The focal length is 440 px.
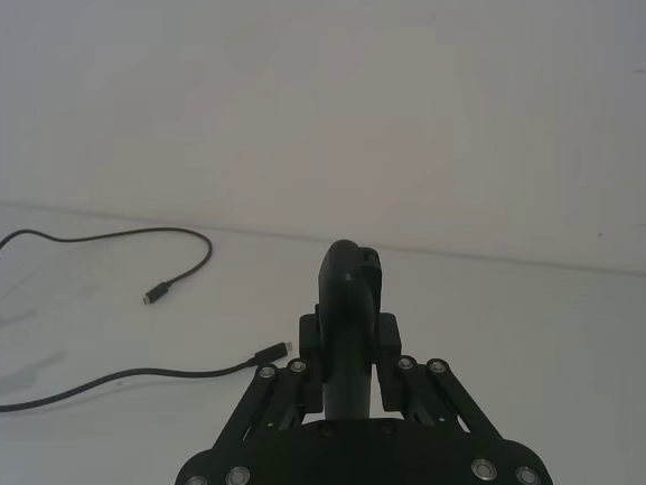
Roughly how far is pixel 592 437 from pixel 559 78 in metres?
0.34

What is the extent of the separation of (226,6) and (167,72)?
10.2 cm

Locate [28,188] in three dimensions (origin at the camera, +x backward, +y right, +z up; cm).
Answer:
(-59.9, -40.1, 7.3)

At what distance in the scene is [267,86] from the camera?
0.49 meters

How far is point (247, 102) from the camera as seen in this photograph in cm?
49.9

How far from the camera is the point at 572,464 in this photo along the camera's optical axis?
0.28 meters

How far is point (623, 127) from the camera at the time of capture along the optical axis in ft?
1.49

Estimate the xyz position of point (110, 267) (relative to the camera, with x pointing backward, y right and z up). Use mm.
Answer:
(-469, -226, -26)

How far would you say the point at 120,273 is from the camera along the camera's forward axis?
458 mm

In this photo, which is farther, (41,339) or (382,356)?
(41,339)

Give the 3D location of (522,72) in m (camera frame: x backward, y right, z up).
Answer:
(-0.443, 0.204, 0.174)

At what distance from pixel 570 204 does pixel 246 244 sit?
0.38 meters

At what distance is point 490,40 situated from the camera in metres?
0.43

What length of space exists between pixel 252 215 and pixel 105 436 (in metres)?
0.33

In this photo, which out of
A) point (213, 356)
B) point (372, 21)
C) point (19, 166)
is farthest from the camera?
point (19, 166)

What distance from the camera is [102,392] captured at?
322 mm

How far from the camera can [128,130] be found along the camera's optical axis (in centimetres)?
53.6

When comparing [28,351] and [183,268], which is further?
[183,268]

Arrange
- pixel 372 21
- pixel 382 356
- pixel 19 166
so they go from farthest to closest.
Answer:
1. pixel 19 166
2. pixel 372 21
3. pixel 382 356

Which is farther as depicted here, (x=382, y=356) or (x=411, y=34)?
(x=411, y=34)

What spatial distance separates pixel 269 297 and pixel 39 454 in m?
0.20

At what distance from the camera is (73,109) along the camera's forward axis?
1.736 ft

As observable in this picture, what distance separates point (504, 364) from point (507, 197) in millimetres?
234
